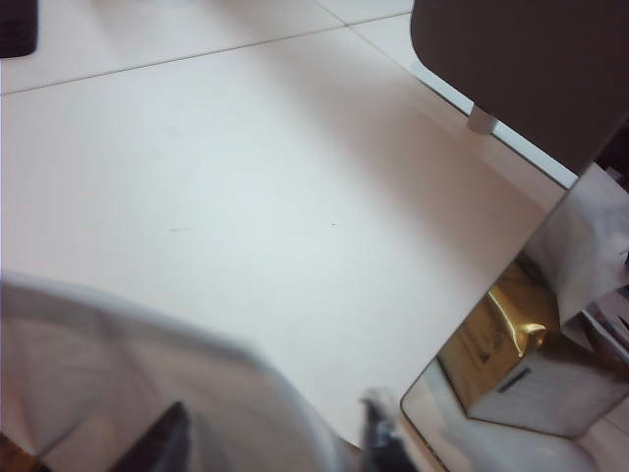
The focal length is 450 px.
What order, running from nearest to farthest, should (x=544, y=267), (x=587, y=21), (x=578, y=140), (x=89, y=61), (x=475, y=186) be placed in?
1. (x=544, y=267)
2. (x=587, y=21)
3. (x=578, y=140)
4. (x=475, y=186)
5. (x=89, y=61)

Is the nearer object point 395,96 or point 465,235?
point 465,235

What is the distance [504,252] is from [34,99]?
14.35 inches

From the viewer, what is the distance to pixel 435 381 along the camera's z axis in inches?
8.30

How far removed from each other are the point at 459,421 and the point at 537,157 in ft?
0.797

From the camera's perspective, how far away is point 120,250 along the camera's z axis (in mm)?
263

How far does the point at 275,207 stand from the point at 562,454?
205 mm

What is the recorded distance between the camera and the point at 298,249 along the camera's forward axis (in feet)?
0.906

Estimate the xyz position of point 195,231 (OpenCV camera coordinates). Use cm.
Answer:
(-7.8, -0.2, 27.7)

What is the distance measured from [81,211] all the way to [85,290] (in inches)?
2.39

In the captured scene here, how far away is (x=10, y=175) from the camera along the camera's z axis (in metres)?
0.293

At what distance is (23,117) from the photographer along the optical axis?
33.3 cm

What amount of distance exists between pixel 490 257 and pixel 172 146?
9.25 inches

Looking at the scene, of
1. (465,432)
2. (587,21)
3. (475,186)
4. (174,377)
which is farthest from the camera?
(475,186)

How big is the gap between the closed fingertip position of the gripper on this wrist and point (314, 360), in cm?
13.6

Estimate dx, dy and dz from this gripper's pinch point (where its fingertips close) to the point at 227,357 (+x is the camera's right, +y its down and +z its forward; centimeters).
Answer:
(-3.8, 2.5, 13.0)

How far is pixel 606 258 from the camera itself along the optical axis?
14.0 centimetres

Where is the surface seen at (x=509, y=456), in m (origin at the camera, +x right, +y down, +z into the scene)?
(0.082, 0.096, 0.194)

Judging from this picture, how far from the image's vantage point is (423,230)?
0.297 metres

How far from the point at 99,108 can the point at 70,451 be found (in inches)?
10.05

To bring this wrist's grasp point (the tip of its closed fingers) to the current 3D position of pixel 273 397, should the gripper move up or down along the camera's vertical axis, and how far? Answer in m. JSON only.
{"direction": "down", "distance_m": 0.041}

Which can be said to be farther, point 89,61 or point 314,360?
point 89,61

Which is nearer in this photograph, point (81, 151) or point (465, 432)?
point (465, 432)

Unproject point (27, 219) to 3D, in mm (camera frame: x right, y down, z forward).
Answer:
(-177, -9, 270)

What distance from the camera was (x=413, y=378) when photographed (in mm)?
229

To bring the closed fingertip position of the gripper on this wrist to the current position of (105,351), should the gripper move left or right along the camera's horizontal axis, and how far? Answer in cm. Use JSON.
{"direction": "left", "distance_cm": 9.6}

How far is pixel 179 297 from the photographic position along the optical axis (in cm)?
24.5
